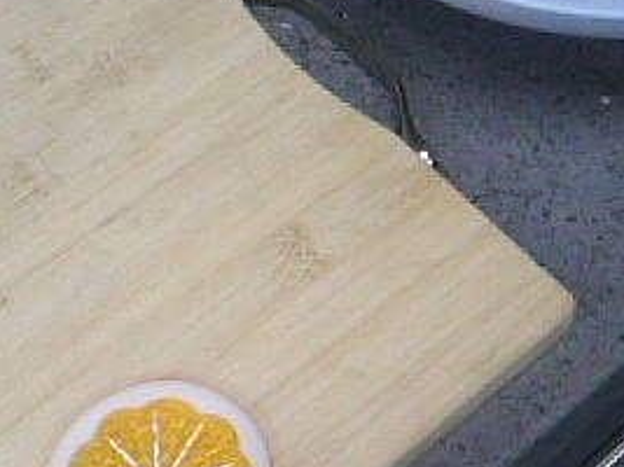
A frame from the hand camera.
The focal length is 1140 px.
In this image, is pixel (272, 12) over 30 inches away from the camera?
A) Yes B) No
B
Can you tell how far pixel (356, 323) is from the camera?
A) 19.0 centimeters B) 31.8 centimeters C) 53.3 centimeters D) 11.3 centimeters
B
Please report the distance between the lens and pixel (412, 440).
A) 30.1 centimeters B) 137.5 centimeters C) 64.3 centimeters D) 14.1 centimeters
A
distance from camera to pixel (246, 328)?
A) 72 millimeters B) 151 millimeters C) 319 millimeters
C
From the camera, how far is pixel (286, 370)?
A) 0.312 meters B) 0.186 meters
A
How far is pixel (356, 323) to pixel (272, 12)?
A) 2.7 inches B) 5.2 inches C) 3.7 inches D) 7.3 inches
B
